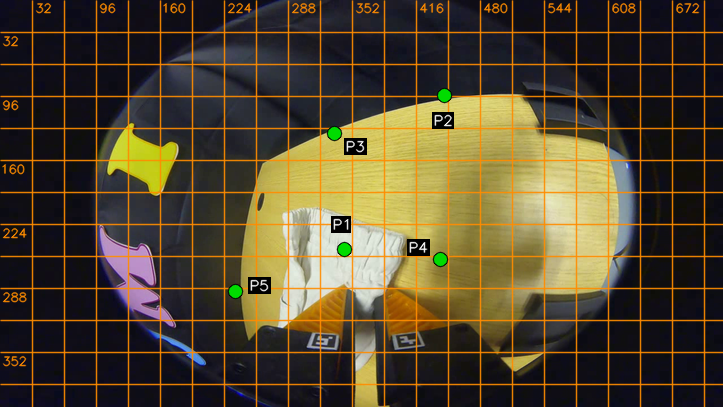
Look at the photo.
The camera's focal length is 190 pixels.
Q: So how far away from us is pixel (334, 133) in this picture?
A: Measured from the camera, pixel (334, 133) is 259 mm away.
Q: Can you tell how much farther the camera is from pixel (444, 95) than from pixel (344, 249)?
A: How much farther pixel (444, 95) is than pixel (344, 249) from the camera: 253 mm.
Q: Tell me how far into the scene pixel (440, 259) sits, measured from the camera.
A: The distance between the lens and pixel (440, 259) is 114 mm.
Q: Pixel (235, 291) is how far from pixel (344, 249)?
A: A straight line from pixel (344, 249) to pixel (235, 291) would be 645 mm long.
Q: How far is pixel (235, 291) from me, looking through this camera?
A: The distance from the camera to pixel (235, 291) comes out to 485 mm.
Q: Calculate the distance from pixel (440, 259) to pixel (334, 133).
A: distance from pixel (440, 259) to pixel (334, 133) is roughly 246 mm
